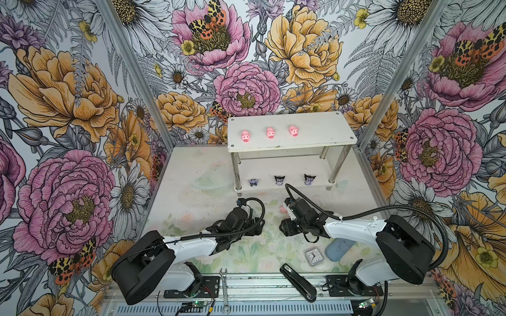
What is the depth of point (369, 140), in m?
1.216
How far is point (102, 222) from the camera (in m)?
0.713
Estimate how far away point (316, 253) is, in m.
0.816
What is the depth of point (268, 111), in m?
1.089
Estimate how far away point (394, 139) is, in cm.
99.8
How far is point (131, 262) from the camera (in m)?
0.444
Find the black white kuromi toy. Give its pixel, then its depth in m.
(279, 180), 0.938 m
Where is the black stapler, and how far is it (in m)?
(302, 286), 0.706 m
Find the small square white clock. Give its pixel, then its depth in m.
(315, 256), 0.806 m
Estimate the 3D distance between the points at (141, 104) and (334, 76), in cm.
92.9
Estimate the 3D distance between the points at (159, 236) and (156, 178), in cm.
71.0
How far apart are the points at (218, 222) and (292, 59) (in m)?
0.755
